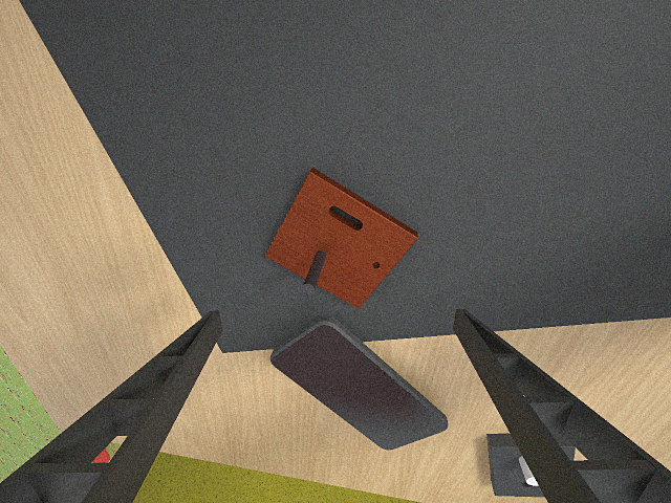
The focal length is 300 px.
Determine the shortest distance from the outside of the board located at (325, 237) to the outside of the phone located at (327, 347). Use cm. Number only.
2.2
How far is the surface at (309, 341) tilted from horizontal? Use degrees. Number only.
0
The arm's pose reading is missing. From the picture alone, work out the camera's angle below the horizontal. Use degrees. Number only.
60
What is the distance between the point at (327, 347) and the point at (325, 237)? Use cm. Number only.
8.7
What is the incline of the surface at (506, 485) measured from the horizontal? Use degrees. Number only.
0
